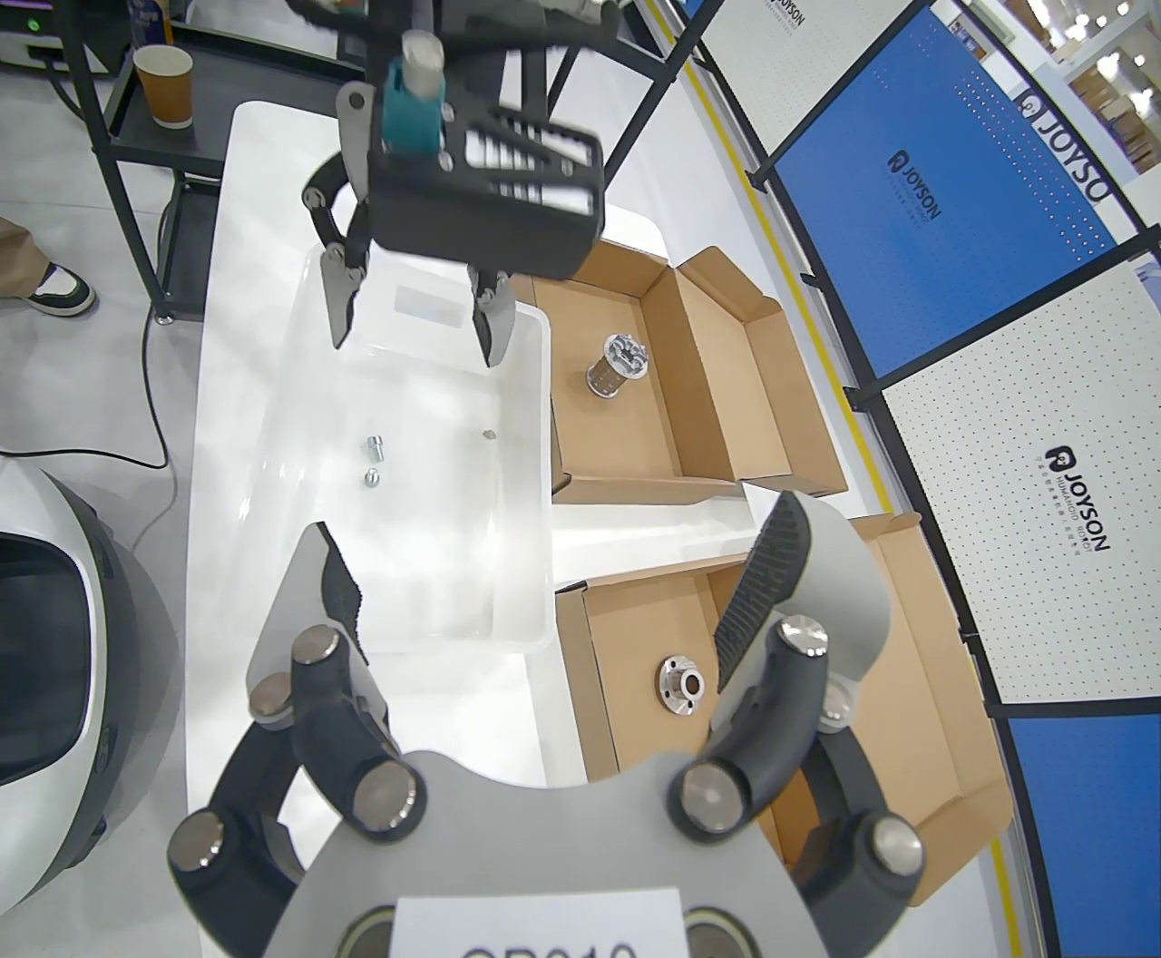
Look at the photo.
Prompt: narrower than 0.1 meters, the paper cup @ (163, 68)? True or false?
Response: True.

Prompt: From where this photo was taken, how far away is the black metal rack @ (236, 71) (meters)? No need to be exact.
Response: About 0.73 meters.

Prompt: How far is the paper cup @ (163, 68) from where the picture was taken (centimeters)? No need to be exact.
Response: About 57 centimeters.

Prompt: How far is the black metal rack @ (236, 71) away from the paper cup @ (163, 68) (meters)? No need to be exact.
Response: About 0.21 meters.

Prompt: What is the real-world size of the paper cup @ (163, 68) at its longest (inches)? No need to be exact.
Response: About 5 inches.

